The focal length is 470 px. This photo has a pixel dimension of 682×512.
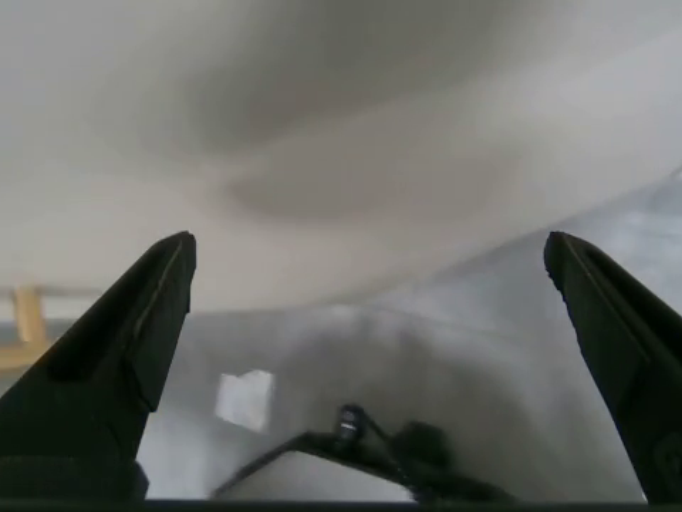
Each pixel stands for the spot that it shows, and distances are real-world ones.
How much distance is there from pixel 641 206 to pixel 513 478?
1.311 ft

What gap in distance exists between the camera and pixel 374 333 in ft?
2.400

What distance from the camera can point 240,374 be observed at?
32.82 inches

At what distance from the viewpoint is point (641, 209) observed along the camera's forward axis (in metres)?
0.590

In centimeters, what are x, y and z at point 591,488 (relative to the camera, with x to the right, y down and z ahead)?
(32.5, 30.1, 60.0)

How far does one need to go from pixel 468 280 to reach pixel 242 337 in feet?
1.347

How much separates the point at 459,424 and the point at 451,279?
0.210 m

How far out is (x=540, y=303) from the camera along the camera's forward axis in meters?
0.631

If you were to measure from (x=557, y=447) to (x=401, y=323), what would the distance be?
0.266 m

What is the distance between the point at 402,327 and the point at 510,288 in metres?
0.169

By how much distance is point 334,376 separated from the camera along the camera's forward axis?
75.7cm

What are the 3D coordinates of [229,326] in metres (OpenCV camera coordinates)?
(-0.204, 0.129, 0.849)

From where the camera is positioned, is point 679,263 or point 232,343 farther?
point 232,343

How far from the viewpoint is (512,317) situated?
64.6cm

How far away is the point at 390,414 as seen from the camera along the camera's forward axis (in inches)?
28.17

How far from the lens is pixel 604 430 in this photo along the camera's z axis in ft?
1.959

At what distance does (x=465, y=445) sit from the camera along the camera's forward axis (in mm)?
668

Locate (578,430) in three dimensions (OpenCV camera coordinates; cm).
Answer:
(31.2, 22.9, 60.9)

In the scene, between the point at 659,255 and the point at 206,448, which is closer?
the point at 659,255

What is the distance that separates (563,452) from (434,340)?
221 mm
